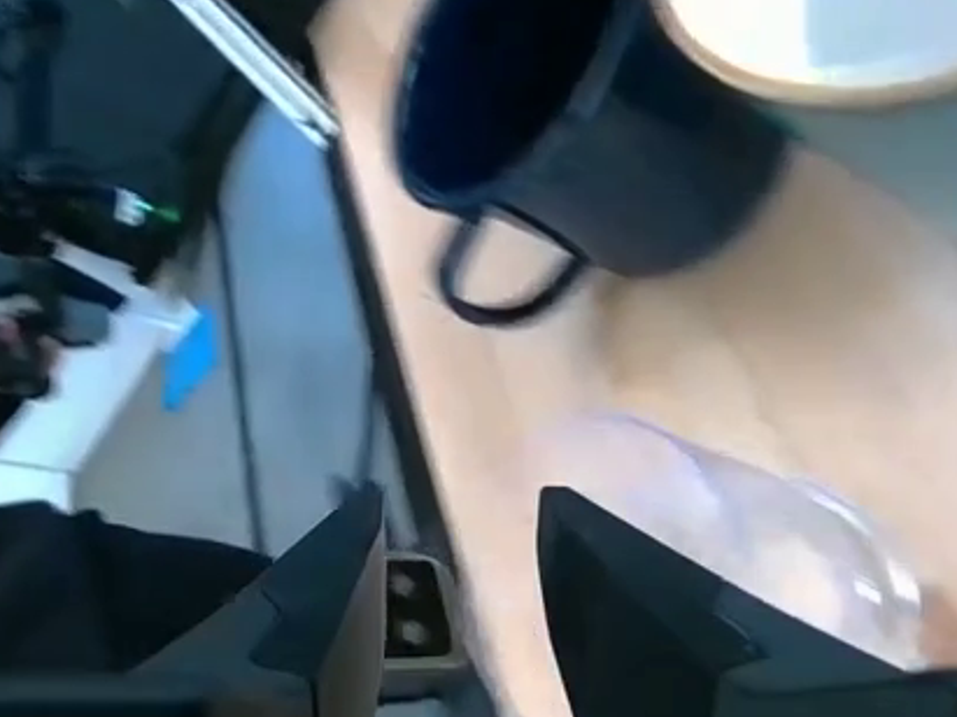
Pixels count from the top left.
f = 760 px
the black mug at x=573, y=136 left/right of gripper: Right
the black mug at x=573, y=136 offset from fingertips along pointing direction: 0.096 m
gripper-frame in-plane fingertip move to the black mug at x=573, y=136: Right: 0.031 m and up: 0.049 m
